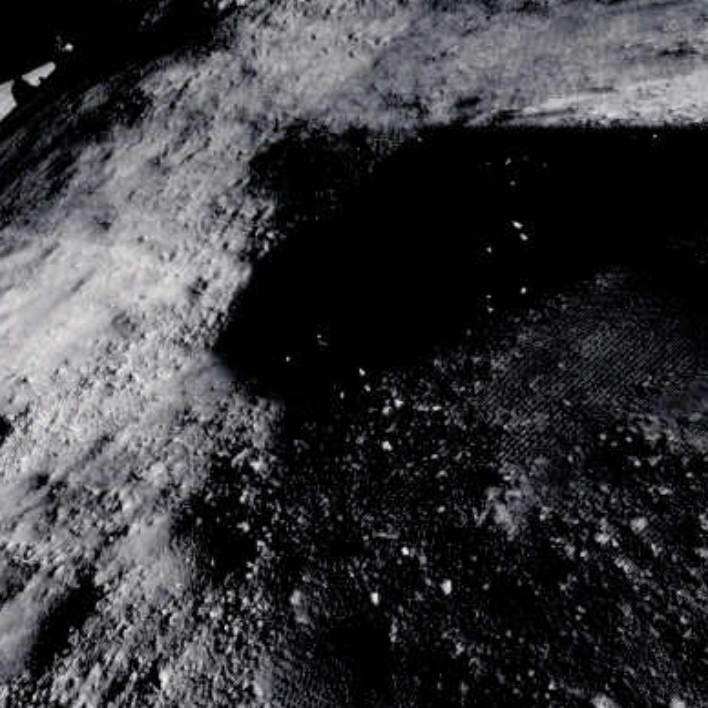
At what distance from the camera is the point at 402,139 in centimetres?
982

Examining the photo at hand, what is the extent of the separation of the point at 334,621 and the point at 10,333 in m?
7.52

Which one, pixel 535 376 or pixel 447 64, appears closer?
pixel 535 376

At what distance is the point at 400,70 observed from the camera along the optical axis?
12.6 metres

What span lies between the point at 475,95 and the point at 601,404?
27.0 ft

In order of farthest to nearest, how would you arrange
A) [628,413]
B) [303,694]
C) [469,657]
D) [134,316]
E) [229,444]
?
1. [134,316]
2. [229,444]
3. [628,413]
4. [303,694]
5. [469,657]

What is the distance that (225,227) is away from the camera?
9.90 m

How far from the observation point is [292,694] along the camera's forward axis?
2294 millimetres

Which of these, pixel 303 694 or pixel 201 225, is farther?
pixel 201 225

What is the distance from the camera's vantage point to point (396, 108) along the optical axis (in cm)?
1091

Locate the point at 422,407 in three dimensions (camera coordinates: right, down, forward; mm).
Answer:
(443, 377, 3797)

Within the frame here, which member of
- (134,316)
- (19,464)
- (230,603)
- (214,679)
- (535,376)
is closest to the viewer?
(214,679)

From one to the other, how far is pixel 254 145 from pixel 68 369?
6960mm

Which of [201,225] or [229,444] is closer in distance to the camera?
[229,444]

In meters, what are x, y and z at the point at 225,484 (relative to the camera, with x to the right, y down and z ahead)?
(-0.93, 0.97, 4.11)

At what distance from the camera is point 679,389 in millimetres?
2730

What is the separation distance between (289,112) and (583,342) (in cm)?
1114

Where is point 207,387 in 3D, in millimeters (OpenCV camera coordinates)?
(-1520, 390, 6011)

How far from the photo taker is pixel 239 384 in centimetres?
581

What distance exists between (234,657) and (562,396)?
7.03ft

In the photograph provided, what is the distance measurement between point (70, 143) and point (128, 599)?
1684cm

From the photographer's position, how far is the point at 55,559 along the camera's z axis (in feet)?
12.8

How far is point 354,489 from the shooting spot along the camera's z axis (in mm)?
3383
